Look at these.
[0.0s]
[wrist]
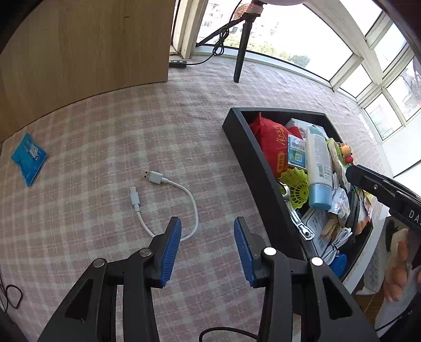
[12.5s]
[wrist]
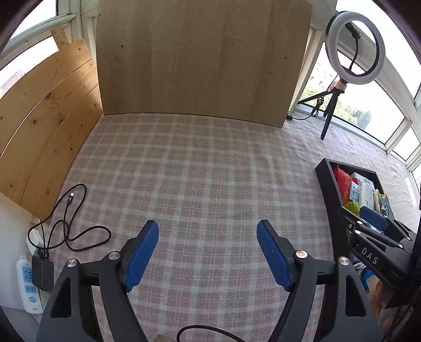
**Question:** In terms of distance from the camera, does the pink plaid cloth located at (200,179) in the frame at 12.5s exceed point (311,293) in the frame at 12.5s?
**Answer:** yes

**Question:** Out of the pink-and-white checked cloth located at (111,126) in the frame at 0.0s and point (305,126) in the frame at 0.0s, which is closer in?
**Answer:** the pink-and-white checked cloth located at (111,126) in the frame at 0.0s

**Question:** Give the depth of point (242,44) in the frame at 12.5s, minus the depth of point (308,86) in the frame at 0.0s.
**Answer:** -22.4 cm

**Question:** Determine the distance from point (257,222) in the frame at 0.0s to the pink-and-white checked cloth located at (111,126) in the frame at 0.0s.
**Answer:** 26.9 cm

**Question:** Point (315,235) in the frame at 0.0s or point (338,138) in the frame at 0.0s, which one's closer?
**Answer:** point (315,235) in the frame at 0.0s

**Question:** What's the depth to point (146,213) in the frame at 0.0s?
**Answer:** 18.5 cm

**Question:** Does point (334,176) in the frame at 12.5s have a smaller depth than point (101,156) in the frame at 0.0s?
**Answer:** no

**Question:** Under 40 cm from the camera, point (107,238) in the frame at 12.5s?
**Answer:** yes

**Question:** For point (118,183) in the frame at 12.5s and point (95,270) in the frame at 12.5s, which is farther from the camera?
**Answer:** point (118,183) in the frame at 12.5s

